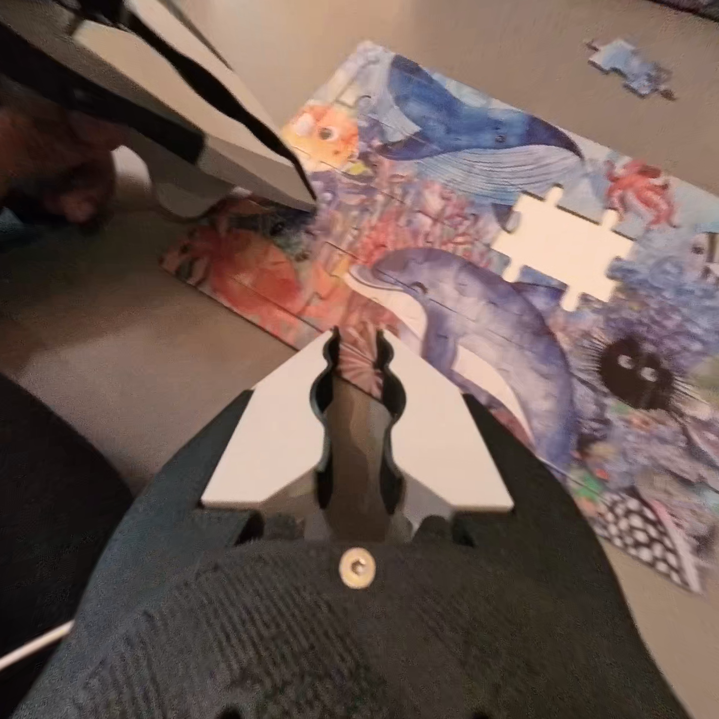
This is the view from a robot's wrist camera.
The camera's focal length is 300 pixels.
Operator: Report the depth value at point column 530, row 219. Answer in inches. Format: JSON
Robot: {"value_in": 7.0}
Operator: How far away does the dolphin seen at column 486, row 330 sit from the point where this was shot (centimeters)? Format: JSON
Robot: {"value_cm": 15.9}
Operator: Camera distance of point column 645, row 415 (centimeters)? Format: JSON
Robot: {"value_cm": 14.8}
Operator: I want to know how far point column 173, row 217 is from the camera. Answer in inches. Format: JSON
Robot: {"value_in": 6.9}
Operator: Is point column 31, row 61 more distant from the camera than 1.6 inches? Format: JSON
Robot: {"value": true}
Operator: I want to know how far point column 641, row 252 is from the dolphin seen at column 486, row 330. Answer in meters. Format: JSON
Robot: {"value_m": 0.106}
